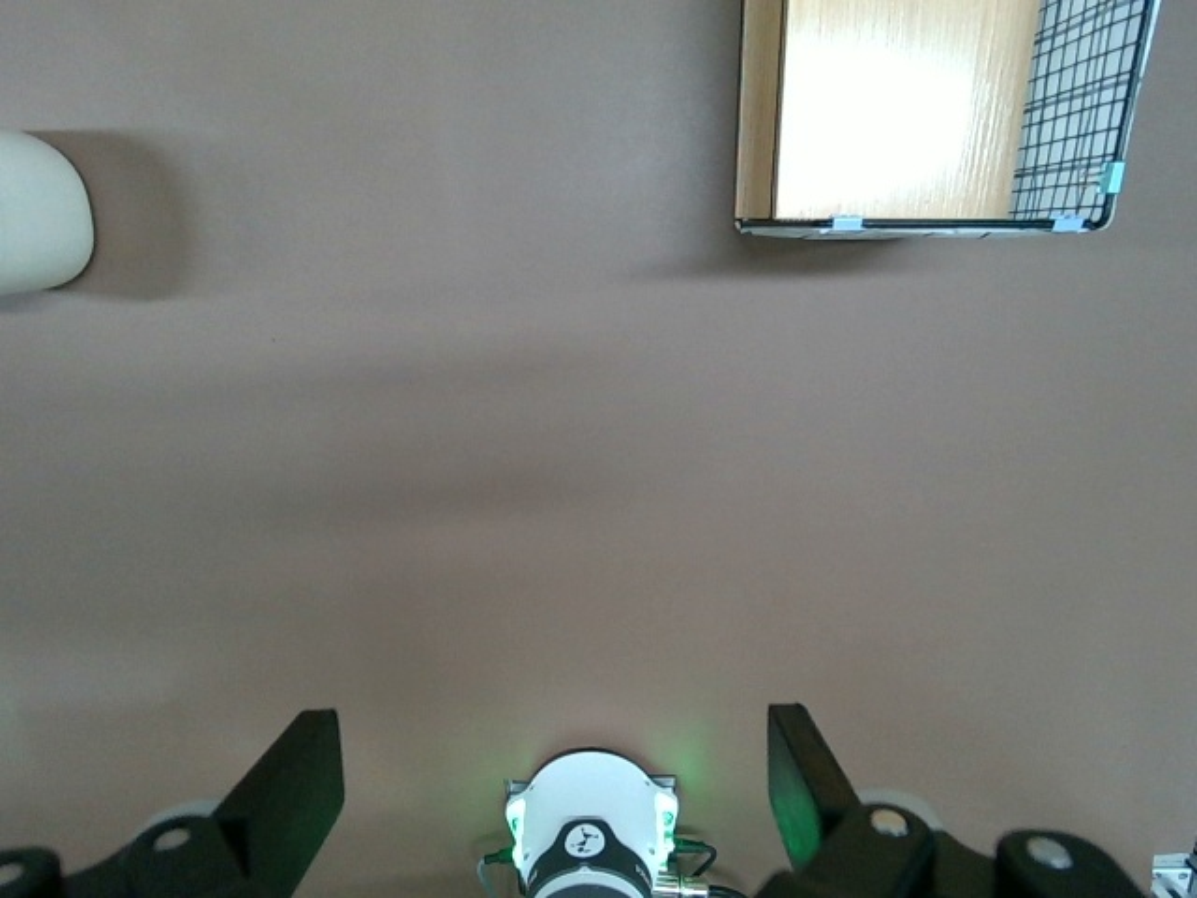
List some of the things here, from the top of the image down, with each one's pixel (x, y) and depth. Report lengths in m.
black wire basket: [1089, 57], 0.403 m
light wooden board: [902, 109], 0.459 m
white rounded object: [45, 214], 0.552 m

